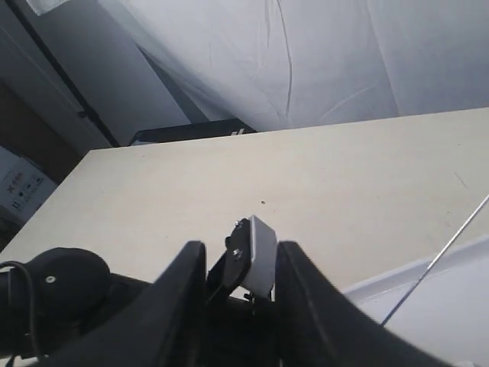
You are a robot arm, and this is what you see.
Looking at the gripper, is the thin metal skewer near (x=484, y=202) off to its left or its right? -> Right
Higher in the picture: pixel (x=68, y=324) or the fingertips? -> The fingertips
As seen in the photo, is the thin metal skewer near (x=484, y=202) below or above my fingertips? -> Above
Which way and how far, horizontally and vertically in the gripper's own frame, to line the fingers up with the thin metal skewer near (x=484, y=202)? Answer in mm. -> Right: 289 millimeters and down: 123 millimeters
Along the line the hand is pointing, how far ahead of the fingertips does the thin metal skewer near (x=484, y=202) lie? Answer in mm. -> About 301 millimeters
